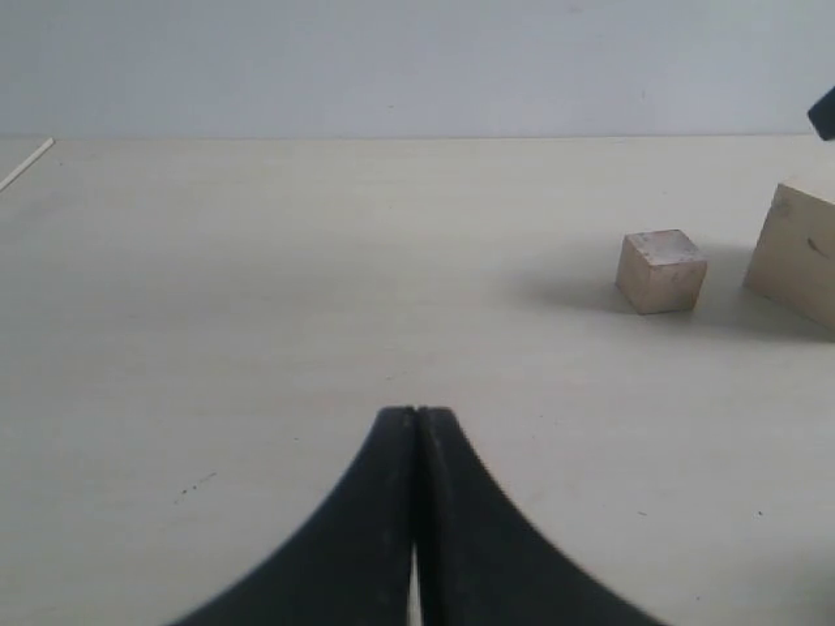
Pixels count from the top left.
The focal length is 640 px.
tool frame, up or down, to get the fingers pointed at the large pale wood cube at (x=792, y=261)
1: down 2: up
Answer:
1
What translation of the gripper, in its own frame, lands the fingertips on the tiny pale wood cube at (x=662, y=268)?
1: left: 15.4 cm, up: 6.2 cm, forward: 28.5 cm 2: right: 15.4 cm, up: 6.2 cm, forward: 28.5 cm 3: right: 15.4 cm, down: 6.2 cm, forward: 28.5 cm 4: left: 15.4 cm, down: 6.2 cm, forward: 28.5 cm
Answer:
3
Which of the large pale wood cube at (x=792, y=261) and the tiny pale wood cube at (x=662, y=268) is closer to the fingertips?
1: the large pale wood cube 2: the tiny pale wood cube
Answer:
2
